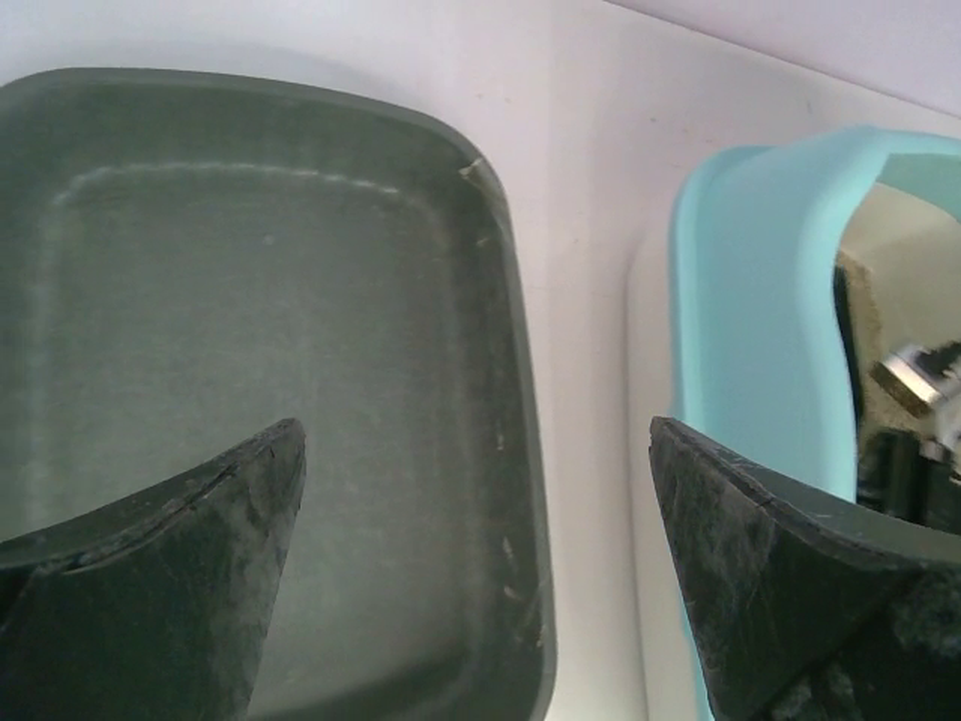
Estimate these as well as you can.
The left/right displacement of the grey tray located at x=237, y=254 relative to the tool tip is 5.3in left.
The gripper's remaining advance to be level with the grey tray is 6.9in.
